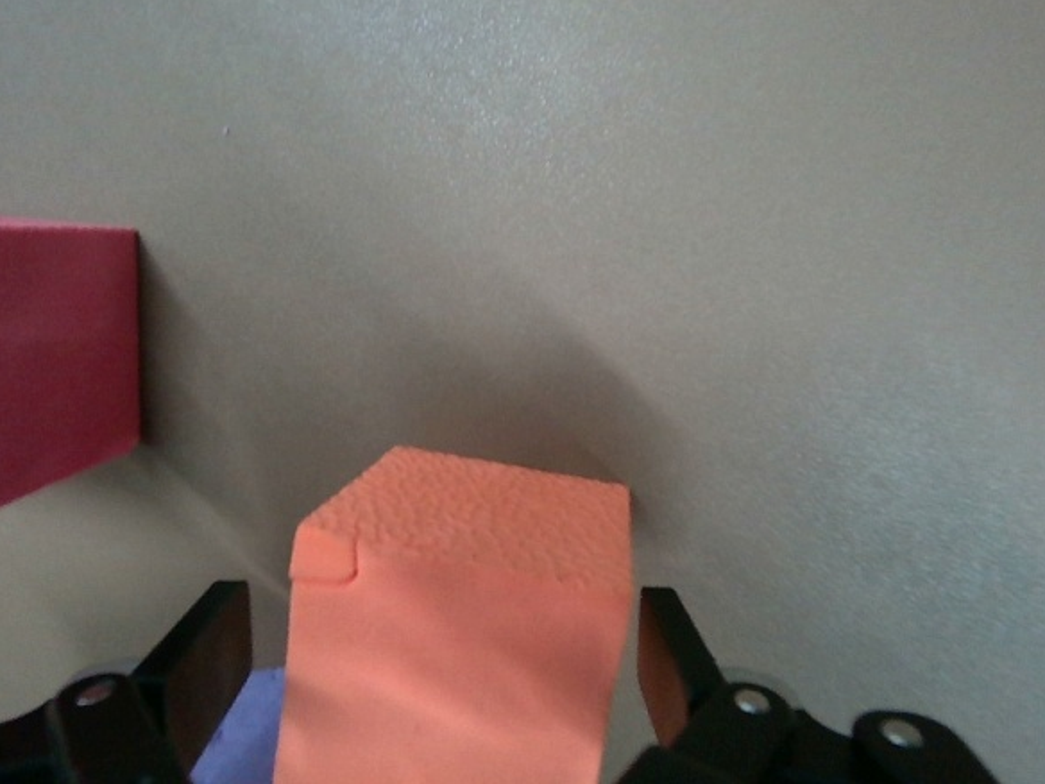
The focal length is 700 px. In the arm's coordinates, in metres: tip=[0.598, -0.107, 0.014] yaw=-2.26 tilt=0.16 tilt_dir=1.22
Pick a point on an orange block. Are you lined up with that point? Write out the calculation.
Orange block: pixel (457, 641)
Spot straight below the gripper: (445, 624)
Gap right in the image ~ 0.012 m
Gap up in the image ~ 0.020 m (as if seen from straight overhead; perspective puts the point's pixel below the landing spot)
Image right, in the arm's axes = (cos(yaw), sin(yaw)) = (cos(-2.26), sin(-2.26)) = (-0.636, -0.772)
Image up, in the arm's axes = (-sin(yaw), cos(yaw)) = (0.772, -0.636)
Move = gap right * image right + gap up * image up = 0.012 * (-0.636, -0.772) + 0.020 * (0.772, -0.636) = (0.008, -0.022) m
Goal = tip + move = (0.598, -0.107) + (0.008, -0.022) = (0.606, -0.129) m
Distance to move = sqrt(0.008**2 + (-0.022)**2) = 0.023 m
Lined up (within 0.02 m)? 0.023 >= 0.02, so no
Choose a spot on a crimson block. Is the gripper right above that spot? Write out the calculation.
Crimson block: pixel (20, 364)
Spot straight below the gripper: (445, 624)
Gap right in the image ~ -0.087 m
Gap up in the image ~ 0.065 m
Image right, in the arm's axes = (cos(yaw), sin(yaw)) = (cos(-2.26), sin(-2.26)) = (-0.636, -0.772)
Image up, in the arm's axes = (-sin(yaw), cos(yaw)) = (0.772, -0.636)
Move = gap right * image right + gap up * image up = -0.087 * (-0.636, -0.772) + 0.065 * (0.772, -0.636) = (0.106, 0.026) m
Goal = tip + move = (0.598, -0.107) + (0.106, 0.026) = (0.704, -0.081) m
Distance to move = sqrt(0.106**2 + 0.026**2) = 0.109 m
Lined up (within 0.02 m)? 0.109 >= 0.02, so no
